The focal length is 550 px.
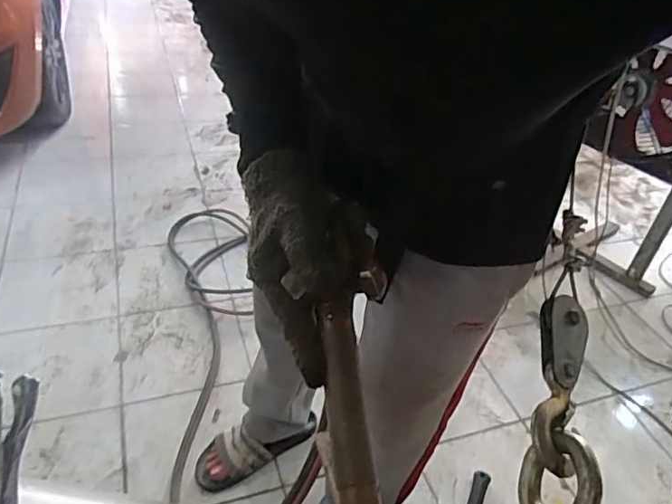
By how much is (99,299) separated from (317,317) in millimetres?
1446

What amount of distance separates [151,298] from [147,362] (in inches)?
10.16

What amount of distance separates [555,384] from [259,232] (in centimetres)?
24.9

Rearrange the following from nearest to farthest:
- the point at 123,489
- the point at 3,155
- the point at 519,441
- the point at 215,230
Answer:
1. the point at 123,489
2. the point at 519,441
3. the point at 215,230
4. the point at 3,155

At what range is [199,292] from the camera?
168.8 cm

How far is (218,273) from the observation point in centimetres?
177.6

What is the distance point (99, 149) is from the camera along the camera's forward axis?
8.717 feet

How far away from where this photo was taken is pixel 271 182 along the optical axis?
417 mm

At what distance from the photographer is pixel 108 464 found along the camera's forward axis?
124.0 cm

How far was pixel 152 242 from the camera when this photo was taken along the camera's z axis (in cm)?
190.8

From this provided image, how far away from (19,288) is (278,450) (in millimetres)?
1002

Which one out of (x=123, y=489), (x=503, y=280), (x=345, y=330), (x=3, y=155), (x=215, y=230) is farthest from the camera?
(x=3, y=155)

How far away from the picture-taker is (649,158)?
65.53 inches

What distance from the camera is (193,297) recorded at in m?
1.669

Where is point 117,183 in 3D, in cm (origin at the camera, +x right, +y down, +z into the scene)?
(-84.9, -26.6, 222.4)

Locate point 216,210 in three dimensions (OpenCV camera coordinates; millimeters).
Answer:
(-439, -152, 2090)

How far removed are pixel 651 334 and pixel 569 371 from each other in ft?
5.078

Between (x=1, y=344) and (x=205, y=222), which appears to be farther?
(x=205, y=222)

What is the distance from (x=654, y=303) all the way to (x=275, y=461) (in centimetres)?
139.4

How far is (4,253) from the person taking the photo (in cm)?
184.8

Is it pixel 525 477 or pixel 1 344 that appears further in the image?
pixel 1 344

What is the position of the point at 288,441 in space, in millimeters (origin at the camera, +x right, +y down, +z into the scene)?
(-106, 426, 1242)

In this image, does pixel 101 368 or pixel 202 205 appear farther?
pixel 202 205
